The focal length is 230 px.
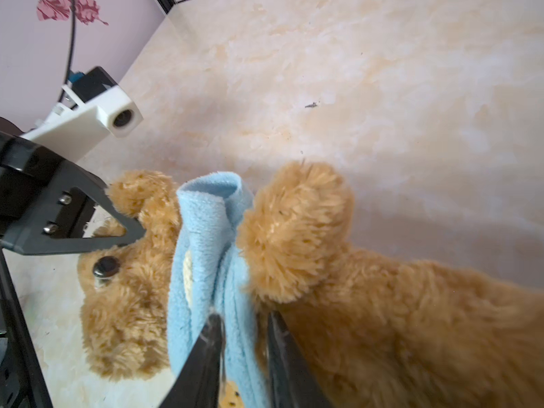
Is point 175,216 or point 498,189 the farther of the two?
point 498,189

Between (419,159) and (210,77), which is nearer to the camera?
(419,159)

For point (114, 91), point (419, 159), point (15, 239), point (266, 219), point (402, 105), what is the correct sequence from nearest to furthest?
point (266, 219)
point (15, 239)
point (114, 91)
point (419, 159)
point (402, 105)

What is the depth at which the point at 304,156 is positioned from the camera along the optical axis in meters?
0.24

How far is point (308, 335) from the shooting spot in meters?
0.10

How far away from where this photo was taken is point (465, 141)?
19.6cm

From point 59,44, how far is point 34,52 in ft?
0.18

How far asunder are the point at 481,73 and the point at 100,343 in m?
0.33

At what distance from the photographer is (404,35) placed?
256 mm

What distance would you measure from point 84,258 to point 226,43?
15.50 inches

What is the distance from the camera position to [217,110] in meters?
0.33

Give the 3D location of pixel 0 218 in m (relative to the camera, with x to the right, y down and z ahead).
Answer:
(-0.178, 0.009, 0.128)

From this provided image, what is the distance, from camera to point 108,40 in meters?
0.53

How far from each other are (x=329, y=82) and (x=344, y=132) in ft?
0.24

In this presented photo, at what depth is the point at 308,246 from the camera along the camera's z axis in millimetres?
90

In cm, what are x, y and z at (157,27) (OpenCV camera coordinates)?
(-34.0, -49.0, 61.7)

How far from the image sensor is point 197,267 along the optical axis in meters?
0.10

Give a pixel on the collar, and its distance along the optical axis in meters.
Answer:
[211, 197], 0.106 meters

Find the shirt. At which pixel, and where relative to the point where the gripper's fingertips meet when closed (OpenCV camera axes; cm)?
(205,247), offset (-1.7, -2.8, 0.5)
